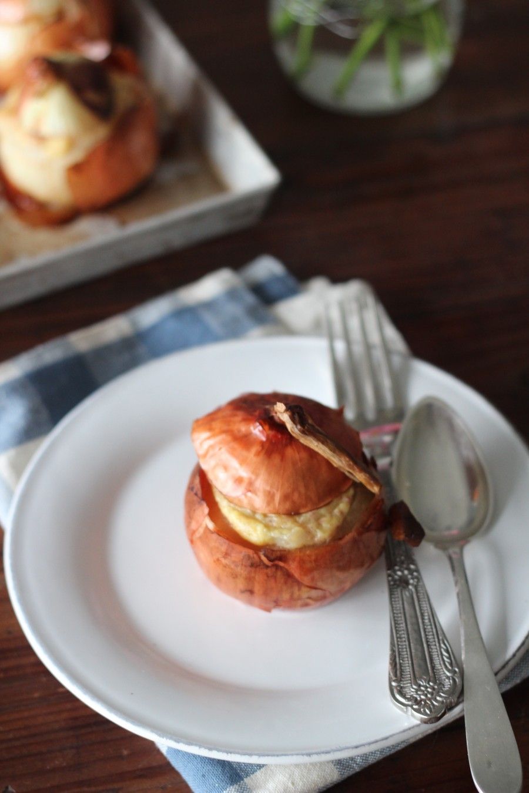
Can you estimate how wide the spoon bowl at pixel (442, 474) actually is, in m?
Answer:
0.037 meters
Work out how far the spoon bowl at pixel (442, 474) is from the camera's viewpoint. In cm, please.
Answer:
51.5 centimeters
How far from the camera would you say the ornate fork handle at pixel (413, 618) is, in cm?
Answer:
46.7 centimeters
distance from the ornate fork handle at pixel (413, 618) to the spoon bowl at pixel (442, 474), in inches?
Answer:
2.8 inches
